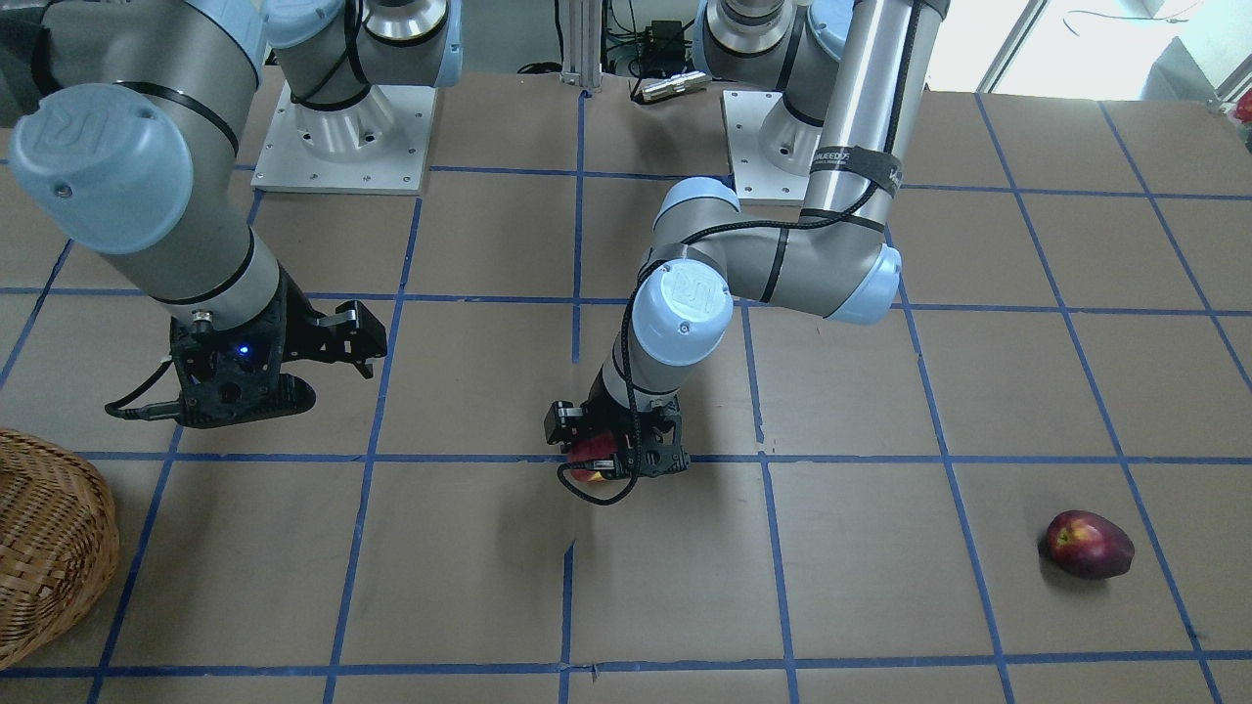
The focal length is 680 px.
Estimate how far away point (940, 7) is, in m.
0.564
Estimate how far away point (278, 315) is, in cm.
48.2
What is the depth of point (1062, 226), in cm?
108.5
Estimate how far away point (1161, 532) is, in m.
0.839
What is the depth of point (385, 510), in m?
0.807
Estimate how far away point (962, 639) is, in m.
0.766
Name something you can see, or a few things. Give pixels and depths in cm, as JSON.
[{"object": "dark red apple", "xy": [1090, 545], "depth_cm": 76.1}, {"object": "silver cylindrical connector", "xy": [686, 82], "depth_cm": 118.1}, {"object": "black power adapter", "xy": [663, 38], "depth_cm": 223.3}, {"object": "woven wicker basket", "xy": [60, 535], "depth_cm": 76.0}, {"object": "aluminium frame post", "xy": [581, 19], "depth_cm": 108.6}]
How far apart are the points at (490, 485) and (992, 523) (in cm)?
61.6
